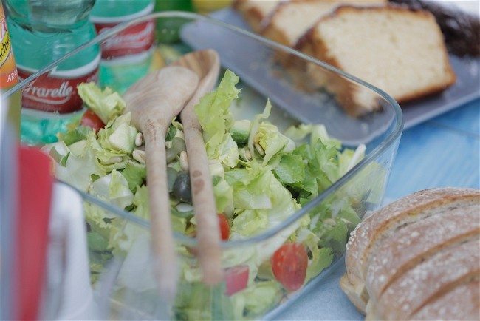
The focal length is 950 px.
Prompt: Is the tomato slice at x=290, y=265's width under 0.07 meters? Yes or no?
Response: yes

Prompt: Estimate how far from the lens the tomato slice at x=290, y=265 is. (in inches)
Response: The depth is 31.9 inches.

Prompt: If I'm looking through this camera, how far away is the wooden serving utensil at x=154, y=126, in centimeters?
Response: It's roughly 89.1 centimeters from the lens.

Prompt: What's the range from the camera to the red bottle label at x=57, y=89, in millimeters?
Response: 992 millimeters from the camera.

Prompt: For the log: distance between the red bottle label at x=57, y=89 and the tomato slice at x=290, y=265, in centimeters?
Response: Straight line: 33.9 centimeters.

